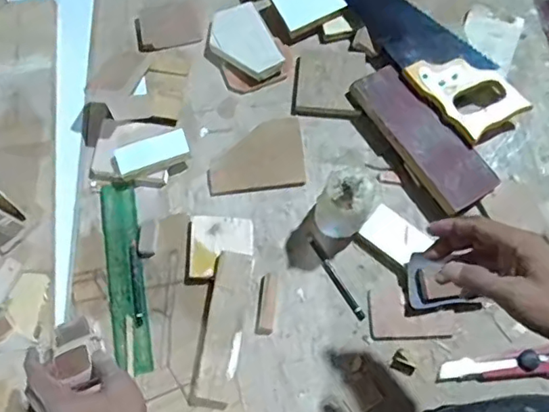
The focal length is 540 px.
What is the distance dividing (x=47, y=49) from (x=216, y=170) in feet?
0.986

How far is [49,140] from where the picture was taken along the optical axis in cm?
71.3

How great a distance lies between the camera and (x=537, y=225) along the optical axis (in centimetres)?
70.8

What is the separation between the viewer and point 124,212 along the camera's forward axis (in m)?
0.717

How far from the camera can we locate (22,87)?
0.734 m

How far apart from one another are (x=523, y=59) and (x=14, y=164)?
2.355 ft

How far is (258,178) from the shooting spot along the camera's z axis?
72.9cm

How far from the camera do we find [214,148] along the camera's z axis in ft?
2.414

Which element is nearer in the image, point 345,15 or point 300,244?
point 300,244

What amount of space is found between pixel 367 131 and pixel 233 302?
11.67 inches

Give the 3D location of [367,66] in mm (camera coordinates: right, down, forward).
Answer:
(132, -199, 766)

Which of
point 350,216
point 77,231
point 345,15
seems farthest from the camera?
point 345,15

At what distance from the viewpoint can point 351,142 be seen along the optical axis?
0.750 metres

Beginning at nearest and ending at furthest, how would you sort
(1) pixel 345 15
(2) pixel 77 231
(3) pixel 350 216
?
(3) pixel 350 216
(2) pixel 77 231
(1) pixel 345 15

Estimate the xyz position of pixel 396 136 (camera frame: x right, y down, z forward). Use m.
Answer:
(0.161, -0.092, 0.714)

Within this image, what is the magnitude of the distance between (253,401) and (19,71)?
547 mm

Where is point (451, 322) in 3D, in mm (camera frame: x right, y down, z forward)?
(218, 144, 666)

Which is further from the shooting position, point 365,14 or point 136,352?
point 365,14

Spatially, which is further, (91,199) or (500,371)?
(91,199)

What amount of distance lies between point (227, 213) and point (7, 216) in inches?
10.57

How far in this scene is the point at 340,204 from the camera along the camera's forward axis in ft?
2.016

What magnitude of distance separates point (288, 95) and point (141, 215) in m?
0.268

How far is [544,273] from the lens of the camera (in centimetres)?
41.0
